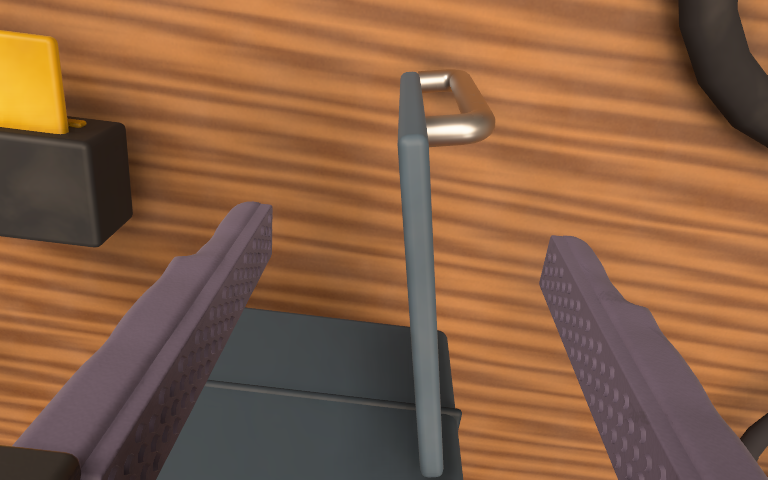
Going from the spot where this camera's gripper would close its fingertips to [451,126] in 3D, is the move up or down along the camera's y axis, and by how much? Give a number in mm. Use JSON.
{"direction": "up", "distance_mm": 58}

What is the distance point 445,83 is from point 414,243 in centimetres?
21.5

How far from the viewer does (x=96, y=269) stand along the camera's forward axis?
0.52 m

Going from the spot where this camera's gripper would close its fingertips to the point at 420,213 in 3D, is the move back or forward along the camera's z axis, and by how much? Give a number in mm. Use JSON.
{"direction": "forward", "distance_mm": 56}

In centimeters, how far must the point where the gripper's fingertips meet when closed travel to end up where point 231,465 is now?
18.7

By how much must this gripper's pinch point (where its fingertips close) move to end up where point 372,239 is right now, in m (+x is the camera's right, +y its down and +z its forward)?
(-0.017, -0.002, 0.329)

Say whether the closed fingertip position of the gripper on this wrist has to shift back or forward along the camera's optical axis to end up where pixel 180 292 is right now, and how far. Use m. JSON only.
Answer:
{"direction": "back", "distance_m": 0.053}

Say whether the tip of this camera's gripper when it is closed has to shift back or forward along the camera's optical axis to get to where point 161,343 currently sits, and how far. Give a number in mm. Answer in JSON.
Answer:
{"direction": "back", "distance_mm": 68}

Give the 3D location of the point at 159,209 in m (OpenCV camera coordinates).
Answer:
(-0.195, -0.027, 0.491)

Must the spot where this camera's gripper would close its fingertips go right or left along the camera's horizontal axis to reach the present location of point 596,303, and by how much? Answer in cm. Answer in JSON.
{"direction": "right", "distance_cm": 4.2}

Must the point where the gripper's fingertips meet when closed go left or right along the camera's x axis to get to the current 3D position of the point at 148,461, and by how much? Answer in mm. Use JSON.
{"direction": "left", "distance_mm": 45}

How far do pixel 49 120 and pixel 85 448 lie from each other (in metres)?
0.37

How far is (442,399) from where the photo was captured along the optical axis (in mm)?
353

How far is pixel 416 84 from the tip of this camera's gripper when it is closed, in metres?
0.16

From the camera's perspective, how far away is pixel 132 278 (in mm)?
522

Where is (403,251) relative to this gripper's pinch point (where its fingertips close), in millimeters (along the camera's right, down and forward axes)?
(10, 9, 333)

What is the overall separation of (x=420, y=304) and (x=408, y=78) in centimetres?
14.4

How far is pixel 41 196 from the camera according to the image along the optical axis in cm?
39.1

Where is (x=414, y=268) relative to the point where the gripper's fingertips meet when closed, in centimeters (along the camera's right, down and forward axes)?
(0.5, 1.0, 6.7)

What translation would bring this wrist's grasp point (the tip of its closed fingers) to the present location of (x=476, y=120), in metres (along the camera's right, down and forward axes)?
(0.039, -0.062, 0.115)
